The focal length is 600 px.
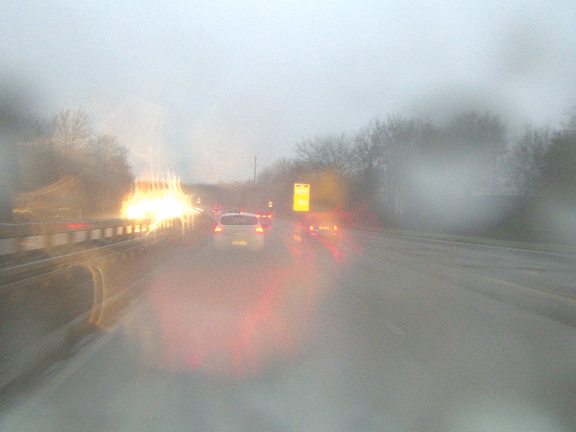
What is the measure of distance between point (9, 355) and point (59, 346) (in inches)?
27.0

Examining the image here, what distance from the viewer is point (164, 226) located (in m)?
25.0

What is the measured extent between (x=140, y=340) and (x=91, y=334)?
2.30 ft

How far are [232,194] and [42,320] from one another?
1116cm

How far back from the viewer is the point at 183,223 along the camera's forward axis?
108 feet

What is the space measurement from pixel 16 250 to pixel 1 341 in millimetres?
2726

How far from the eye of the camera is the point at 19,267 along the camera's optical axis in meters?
8.00

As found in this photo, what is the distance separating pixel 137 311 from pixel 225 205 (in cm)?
943

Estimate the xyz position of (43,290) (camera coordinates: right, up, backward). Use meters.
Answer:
(-4.06, -1.18, -9.90)

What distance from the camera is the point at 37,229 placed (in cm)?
888

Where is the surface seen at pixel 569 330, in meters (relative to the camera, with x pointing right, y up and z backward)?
(3.80, -1.48, -8.31)

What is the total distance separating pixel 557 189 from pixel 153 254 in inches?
1100

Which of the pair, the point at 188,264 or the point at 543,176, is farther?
the point at 543,176

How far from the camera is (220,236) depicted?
1855cm

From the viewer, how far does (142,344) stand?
6.99 meters

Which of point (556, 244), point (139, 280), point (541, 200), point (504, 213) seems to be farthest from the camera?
point (504, 213)

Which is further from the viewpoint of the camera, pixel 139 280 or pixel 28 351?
pixel 139 280

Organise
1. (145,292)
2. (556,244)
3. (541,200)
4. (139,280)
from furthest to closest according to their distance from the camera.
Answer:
(541,200) > (556,244) > (139,280) > (145,292)

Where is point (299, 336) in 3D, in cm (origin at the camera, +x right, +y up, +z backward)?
(14, -144, -757)

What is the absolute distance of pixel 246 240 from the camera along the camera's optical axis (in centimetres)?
1854

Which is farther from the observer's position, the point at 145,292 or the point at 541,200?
the point at 541,200

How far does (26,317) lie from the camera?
7.77 meters

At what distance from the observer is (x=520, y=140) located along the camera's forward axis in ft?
154
